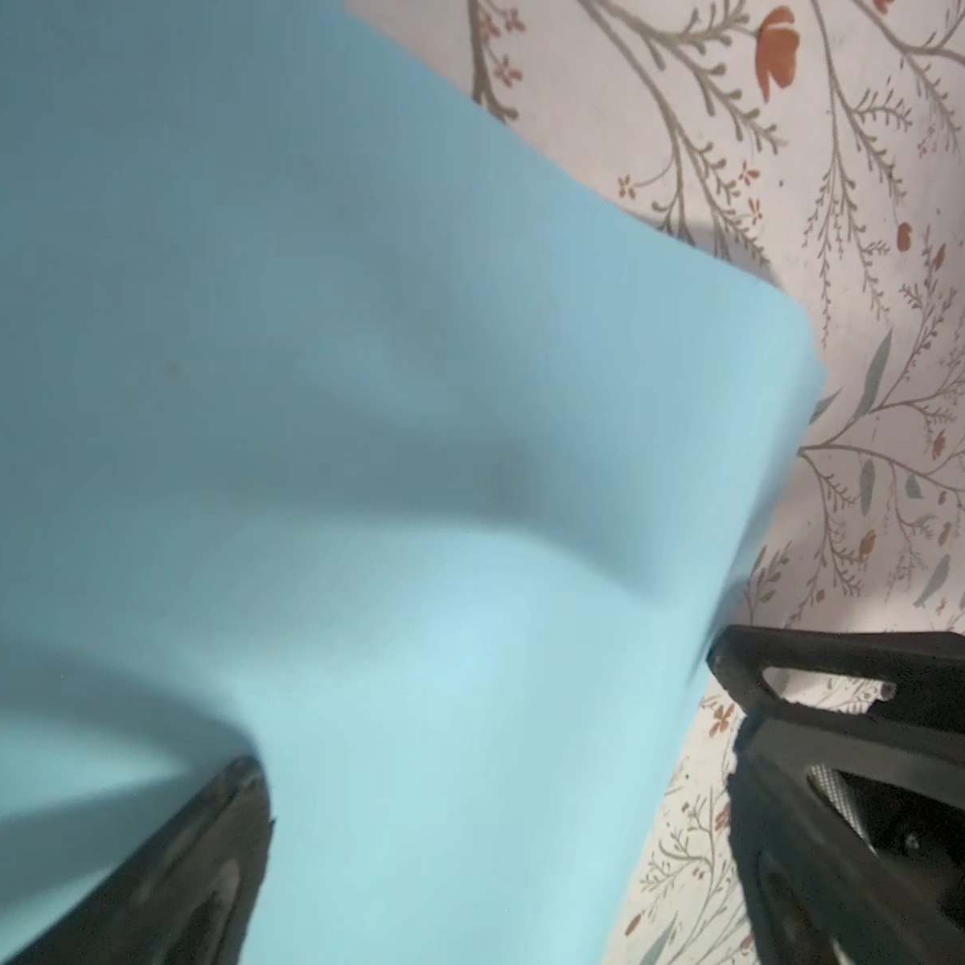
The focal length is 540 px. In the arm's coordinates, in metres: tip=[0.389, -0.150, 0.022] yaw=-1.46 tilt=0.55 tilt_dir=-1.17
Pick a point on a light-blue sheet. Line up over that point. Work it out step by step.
Light-blue sheet: at (305, 440)
Where the gripper would land: (440, 703)
Gap right in the picture ≈ -0.022 m
Gap up in the picture ≈ 0.057 m
Picture right, in the arm's axes = (cos(yaw), sin(yaw)) = (cos(-1.46), sin(-1.46)) = (0.111, -0.994)
Picture up, in the arm's axes = (-sin(yaw), cos(yaw)) = (0.994, 0.111)
Move = gap right × picture right + gap up × picture up = -0.022 × (0.111, -0.994) + 0.057 × (0.994, 0.111) = (0.054, 0.028) m
Goal = tip + move = (0.389, -0.150) + (0.054, 0.028) = (0.443, -0.122) m
Length of the move = √(0.054² + 0.028²) = 0.061 m
Already lined up (within 0.02 m)? 0.061 ≥ 0.02, so no
